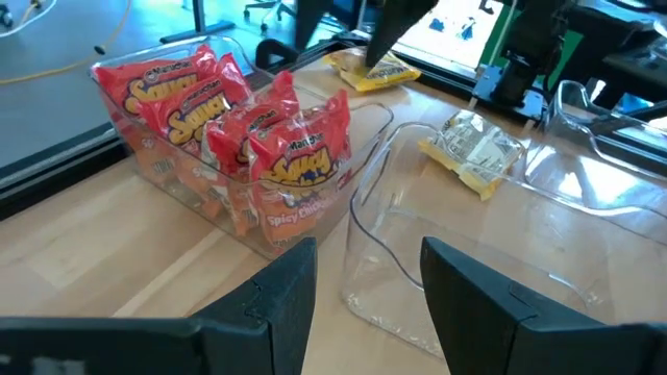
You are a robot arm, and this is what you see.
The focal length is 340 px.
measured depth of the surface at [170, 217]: 0.329 m
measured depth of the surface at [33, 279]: 0.261 m
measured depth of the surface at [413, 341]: 0.278 m
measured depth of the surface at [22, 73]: 2.049 m
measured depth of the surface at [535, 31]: 0.541 m
